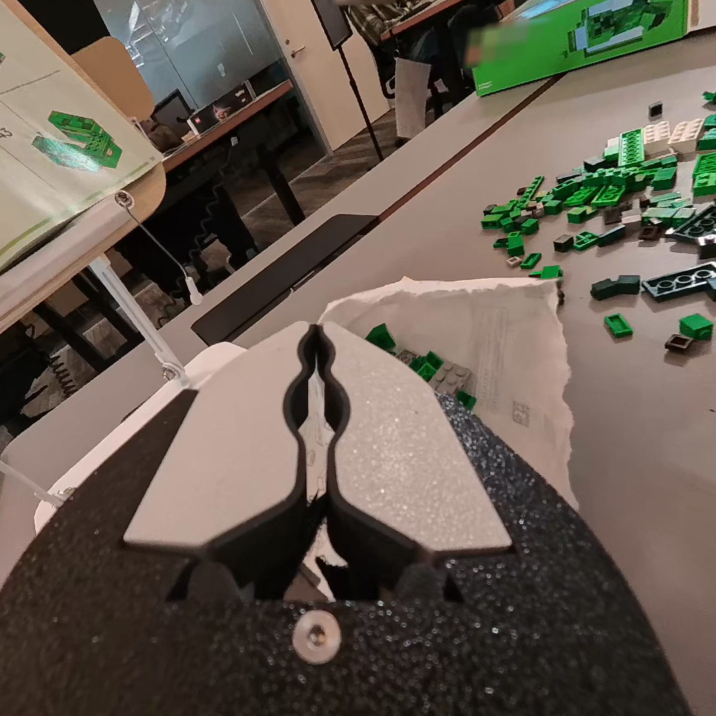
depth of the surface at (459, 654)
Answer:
Roughly 0.050 meters.
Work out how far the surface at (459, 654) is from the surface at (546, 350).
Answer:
About 0.134 meters.
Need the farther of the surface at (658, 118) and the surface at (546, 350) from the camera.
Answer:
The surface at (658, 118) is the more distant one.
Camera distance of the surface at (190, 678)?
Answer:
Around 0.044 meters.
